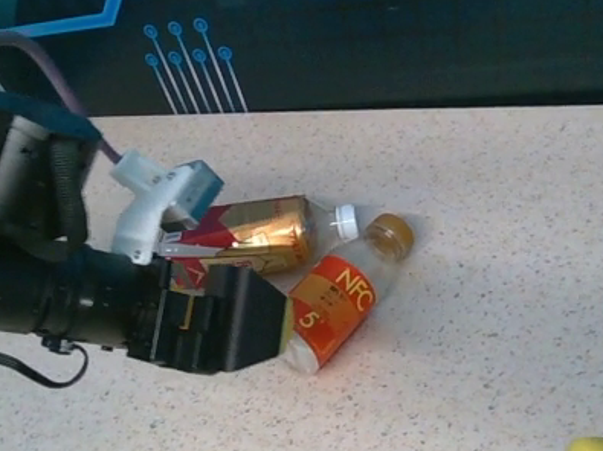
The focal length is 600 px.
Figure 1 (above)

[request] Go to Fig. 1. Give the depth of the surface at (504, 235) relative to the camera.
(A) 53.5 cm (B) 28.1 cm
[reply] (A)
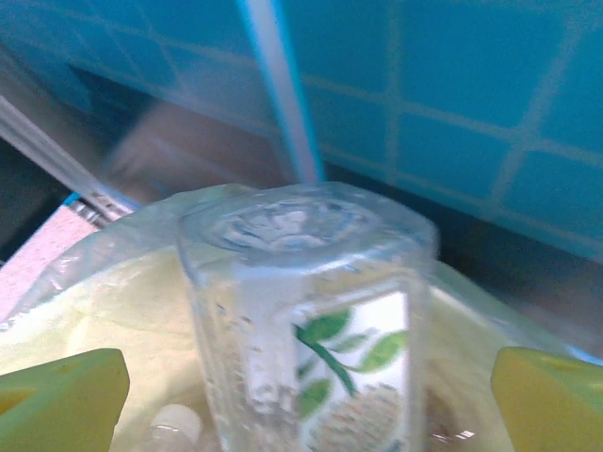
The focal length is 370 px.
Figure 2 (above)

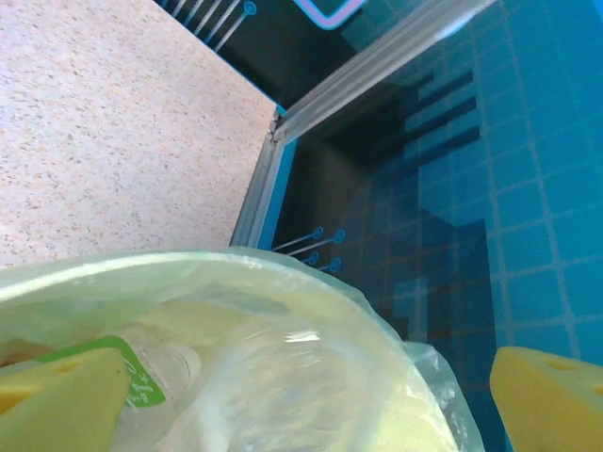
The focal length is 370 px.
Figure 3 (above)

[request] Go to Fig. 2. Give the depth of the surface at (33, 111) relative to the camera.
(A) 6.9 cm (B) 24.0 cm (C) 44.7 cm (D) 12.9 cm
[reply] (C)
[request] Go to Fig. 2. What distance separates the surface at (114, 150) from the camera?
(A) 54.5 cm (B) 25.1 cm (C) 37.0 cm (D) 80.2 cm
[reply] (C)
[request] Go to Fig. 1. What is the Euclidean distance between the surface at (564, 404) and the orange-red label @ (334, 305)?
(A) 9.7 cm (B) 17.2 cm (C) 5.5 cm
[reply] (B)
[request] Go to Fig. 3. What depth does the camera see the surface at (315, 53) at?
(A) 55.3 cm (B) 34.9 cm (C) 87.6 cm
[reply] (A)
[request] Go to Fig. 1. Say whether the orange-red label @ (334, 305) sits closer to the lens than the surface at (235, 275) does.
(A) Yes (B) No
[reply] (B)
